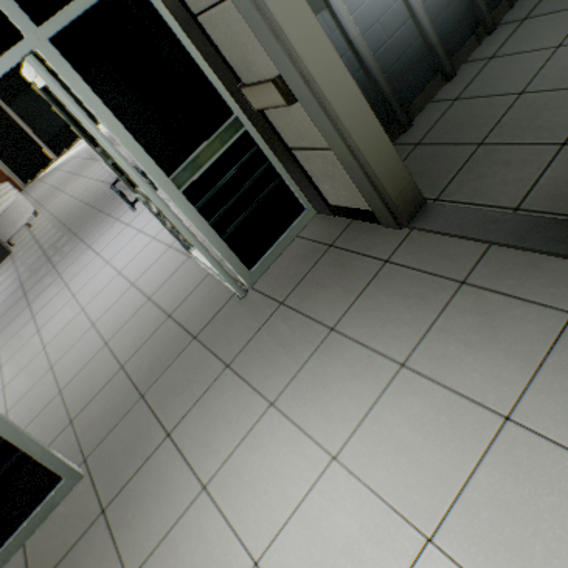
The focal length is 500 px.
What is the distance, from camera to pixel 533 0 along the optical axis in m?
3.94

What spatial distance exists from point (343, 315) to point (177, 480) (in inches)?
47.2

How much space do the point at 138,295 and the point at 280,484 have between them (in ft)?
8.44

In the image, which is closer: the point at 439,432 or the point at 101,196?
the point at 439,432

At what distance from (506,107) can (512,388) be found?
78.8 inches

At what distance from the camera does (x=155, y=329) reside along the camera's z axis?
384 centimetres

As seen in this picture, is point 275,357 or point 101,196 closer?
point 275,357

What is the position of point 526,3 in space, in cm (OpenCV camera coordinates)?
(200, -233, 396)

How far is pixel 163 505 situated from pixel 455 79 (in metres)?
3.51

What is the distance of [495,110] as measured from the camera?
3.23 m

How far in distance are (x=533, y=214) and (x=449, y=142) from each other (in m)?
1.01

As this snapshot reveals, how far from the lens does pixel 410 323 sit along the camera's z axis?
8.18ft

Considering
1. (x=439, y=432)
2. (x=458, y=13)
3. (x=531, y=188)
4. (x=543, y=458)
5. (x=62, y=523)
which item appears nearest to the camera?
(x=543, y=458)

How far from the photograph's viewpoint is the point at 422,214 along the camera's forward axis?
2.92 m

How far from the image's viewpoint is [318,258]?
3260 mm

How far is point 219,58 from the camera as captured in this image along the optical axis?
8.99 ft

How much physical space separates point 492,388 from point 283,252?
1.80 meters

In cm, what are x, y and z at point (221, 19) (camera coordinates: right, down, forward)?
(-34, -142, 245)

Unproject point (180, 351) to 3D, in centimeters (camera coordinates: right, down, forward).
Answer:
(-72, 43, 345)

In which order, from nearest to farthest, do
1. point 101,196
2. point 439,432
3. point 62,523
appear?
point 439,432 → point 62,523 → point 101,196

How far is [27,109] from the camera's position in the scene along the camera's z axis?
13.5m

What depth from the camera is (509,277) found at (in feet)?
7.71

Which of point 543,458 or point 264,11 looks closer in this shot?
point 543,458
